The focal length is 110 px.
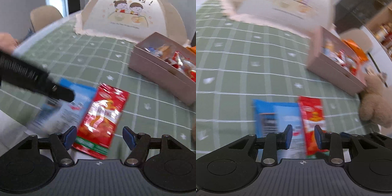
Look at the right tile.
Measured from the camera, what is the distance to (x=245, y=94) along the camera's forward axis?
19.7 centimetres

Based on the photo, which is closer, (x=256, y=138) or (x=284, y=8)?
(x=256, y=138)

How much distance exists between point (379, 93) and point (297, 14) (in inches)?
16.16

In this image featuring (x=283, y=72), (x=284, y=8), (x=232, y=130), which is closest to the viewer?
(x=232, y=130)

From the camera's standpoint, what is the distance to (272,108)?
0.199 m

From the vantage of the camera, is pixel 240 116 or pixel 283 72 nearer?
pixel 240 116

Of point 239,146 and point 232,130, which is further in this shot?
point 232,130

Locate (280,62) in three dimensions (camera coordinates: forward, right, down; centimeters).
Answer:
(27.1, -3.4, -8.5)

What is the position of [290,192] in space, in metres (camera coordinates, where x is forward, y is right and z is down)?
(0.038, -0.002, 0.041)

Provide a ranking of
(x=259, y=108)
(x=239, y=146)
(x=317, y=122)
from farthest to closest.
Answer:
(x=317, y=122) → (x=259, y=108) → (x=239, y=146)

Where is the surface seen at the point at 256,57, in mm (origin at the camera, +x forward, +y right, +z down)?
(244, -87, -93)

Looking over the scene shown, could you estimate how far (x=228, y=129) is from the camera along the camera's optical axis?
15.6 cm

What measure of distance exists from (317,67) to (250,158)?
276 mm

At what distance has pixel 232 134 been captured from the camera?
0.156 metres

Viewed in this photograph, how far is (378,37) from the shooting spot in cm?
97.2

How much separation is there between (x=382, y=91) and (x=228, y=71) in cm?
46.9

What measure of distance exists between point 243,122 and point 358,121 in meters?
0.334

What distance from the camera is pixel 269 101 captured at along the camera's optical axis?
214 mm

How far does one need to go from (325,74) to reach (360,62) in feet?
0.808

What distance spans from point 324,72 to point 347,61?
0.131 m

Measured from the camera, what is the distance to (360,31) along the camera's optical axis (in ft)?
3.398

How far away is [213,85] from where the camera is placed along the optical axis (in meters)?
0.171

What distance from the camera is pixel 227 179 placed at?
4.0cm
